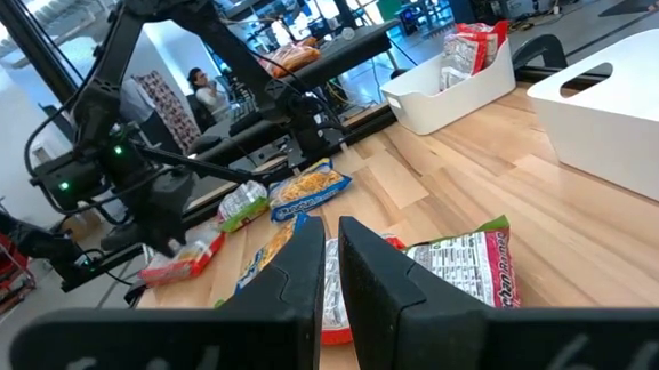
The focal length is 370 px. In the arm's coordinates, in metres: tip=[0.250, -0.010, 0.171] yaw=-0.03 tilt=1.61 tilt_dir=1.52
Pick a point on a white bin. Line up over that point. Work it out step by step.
White bin: at (604, 123)
Where the gripper would land: below the image
Offset right in the image ≈ 0.209 m
Offset up in the image ≈ 0.196 m
Image right, in the arm's axes = (cos(yaw), sin(yaw)) = (cos(-0.03), sin(-0.03)) = (1.000, -0.030)
Image up, in the arm's axes = (-sin(yaw), cos(yaw)) = (0.030, 1.000)
Move = offset right × image right + offset up × image up = 0.209 × (1.000, -0.030) + 0.196 × (0.030, 1.000) = (0.215, 0.190) m
Goal = tip + move = (0.250, -0.010) + (0.215, 0.190) = (0.465, 0.180) m
Length of the move = √(0.215² + 0.190²) = 0.287 m
Already lined up (within 0.02 m)? 0.287 ≥ 0.02, so no
